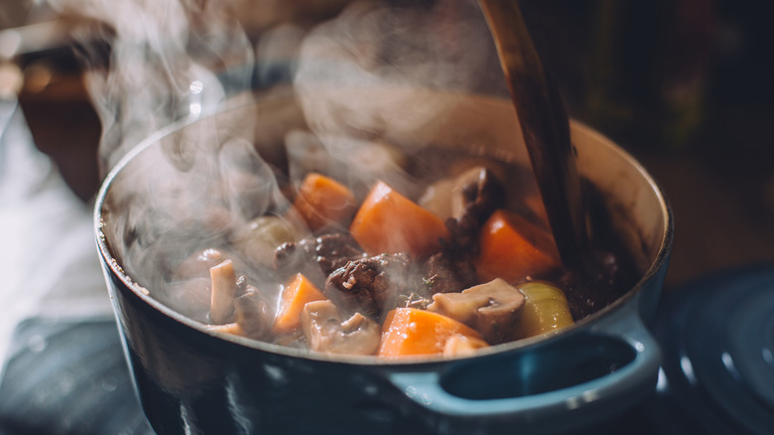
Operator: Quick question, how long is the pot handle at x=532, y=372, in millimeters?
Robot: 85 mm.
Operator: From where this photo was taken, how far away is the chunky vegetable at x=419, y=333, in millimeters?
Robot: 328 mm.
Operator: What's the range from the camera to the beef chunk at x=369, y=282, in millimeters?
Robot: 370 mm.
